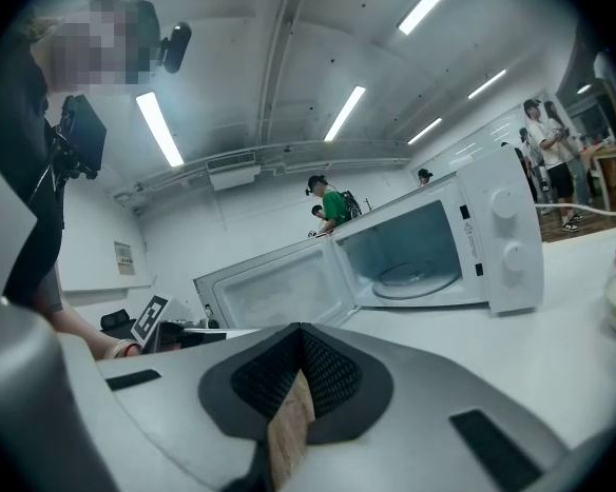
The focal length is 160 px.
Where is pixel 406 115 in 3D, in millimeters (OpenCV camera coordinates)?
(2699, -3516, 3188)

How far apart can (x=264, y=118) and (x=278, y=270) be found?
9.878ft

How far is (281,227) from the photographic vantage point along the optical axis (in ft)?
10.705

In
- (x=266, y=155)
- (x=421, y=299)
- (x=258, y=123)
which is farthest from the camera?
(x=266, y=155)

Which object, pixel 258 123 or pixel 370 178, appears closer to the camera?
pixel 258 123

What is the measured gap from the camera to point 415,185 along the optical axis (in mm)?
5123

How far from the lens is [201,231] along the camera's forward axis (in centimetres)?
273.1

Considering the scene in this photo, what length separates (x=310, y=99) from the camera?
2288 mm

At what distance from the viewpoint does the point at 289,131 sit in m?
2.926

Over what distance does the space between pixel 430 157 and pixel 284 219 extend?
5328 mm

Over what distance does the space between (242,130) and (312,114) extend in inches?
57.29

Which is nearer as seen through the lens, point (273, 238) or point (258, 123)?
point (258, 123)

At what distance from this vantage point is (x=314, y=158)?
11.482 feet

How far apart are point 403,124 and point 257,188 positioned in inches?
177.89

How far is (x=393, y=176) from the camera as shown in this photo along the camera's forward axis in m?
4.888

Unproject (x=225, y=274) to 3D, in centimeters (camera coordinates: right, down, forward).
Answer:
(-16.2, 5.6, 28.5)

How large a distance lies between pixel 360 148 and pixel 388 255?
186.44 inches

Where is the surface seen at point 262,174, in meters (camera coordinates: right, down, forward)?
(-1.033, -1.639, 3.349)

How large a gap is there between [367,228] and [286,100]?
3.084 meters

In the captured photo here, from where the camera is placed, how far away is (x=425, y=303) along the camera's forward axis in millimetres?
280

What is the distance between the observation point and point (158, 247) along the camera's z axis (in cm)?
237.5

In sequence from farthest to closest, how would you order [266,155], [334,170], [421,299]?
[334,170], [266,155], [421,299]

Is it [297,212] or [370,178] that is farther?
[370,178]
